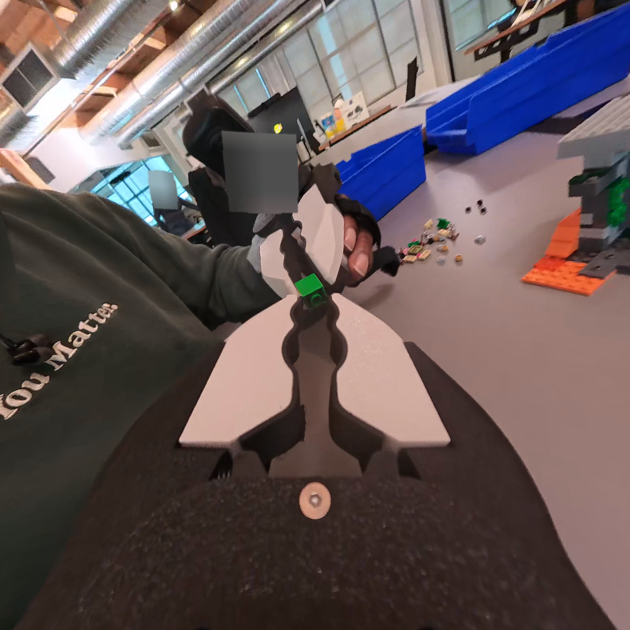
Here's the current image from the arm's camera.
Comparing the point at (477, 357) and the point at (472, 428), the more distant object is the point at (477, 357).
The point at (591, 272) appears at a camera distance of 20.7 centimetres.
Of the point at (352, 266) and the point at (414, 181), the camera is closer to the point at (352, 266).
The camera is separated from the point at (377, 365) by 8.5 centimetres.
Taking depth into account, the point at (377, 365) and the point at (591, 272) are 23.6 centimetres apart.
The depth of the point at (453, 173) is 52.3 centimetres.
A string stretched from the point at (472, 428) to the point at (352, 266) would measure 12.8 centimetres.
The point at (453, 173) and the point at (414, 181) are 7.4 centimetres apart.
